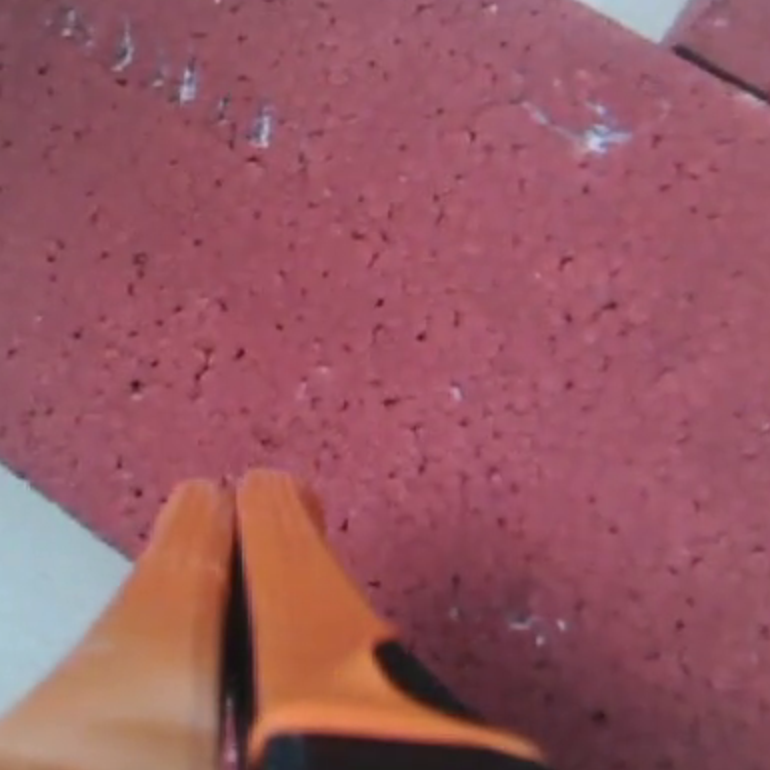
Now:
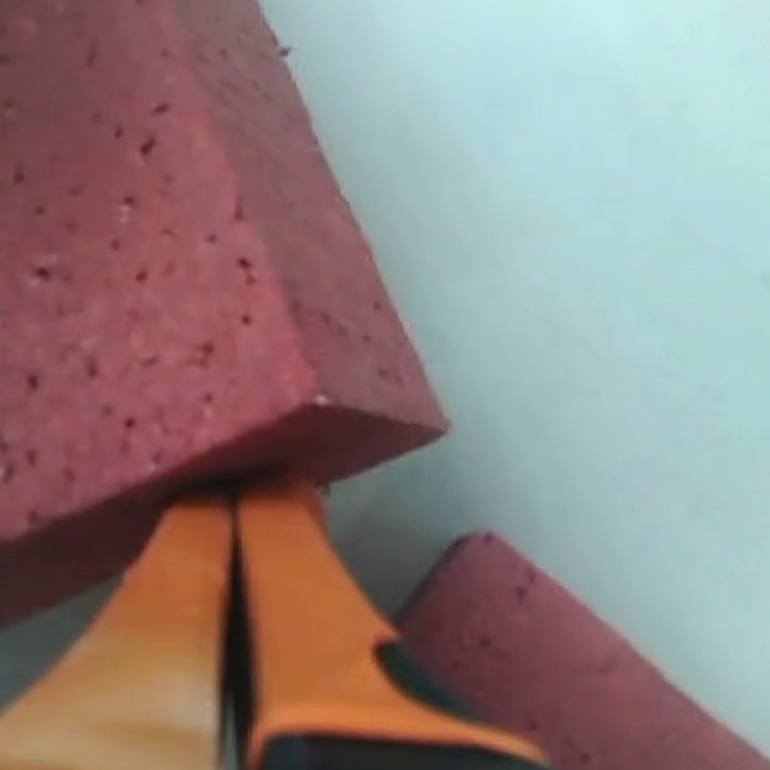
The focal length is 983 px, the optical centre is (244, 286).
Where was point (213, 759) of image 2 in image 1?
on the gripper
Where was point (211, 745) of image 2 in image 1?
on the gripper
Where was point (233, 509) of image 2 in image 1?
on the gripper
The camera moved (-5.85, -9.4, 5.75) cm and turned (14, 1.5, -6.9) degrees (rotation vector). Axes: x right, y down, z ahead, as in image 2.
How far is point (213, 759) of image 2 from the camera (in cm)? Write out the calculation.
Same point in image 1: it moves with the camera, so can't triangulate
Estimated depth ≈ 6.5 cm
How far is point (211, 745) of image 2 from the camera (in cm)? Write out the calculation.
Same point in image 1: it moves with the camera, so can't triangulate
Estimated depth ≈ 6.6 cm
